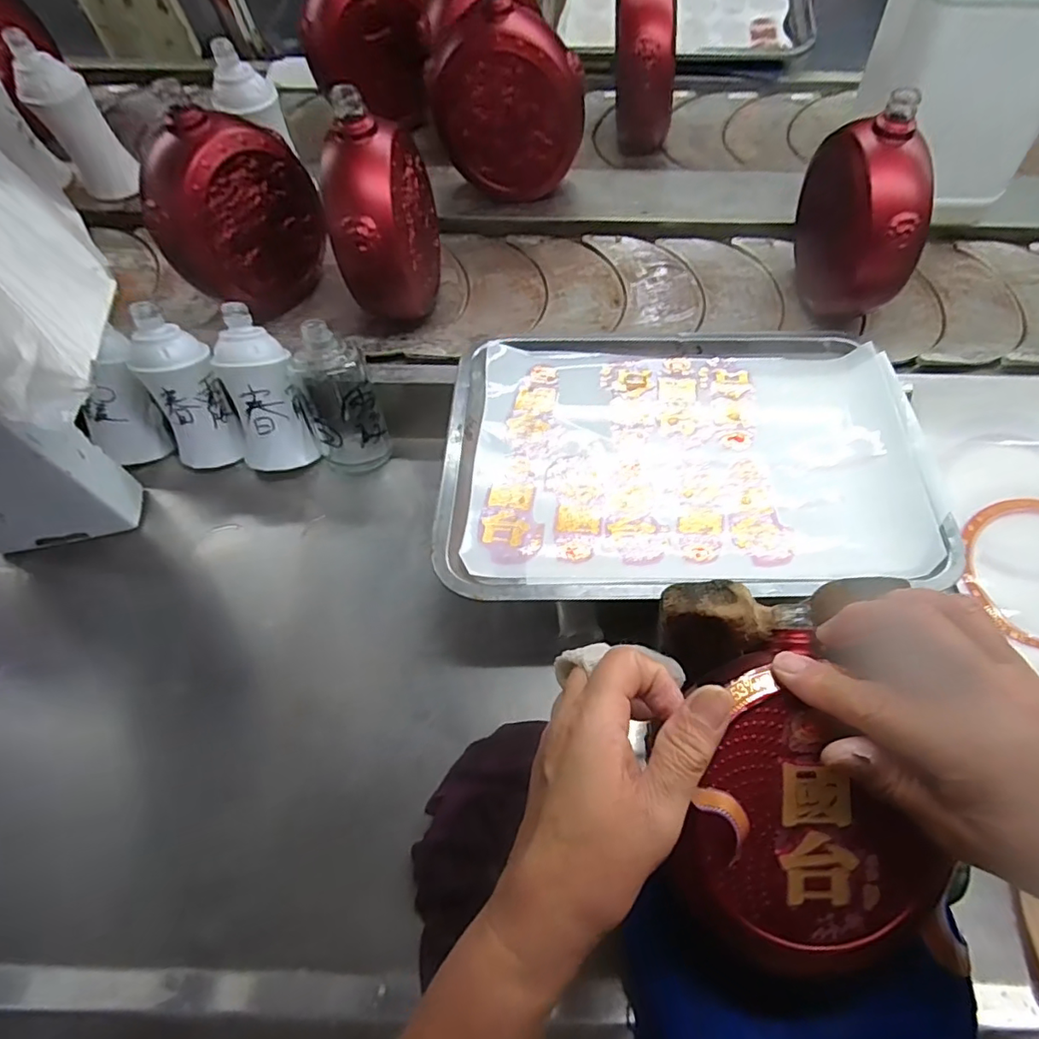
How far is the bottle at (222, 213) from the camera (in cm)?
47.9
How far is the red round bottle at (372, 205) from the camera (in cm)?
47.6
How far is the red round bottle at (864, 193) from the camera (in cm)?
48.3
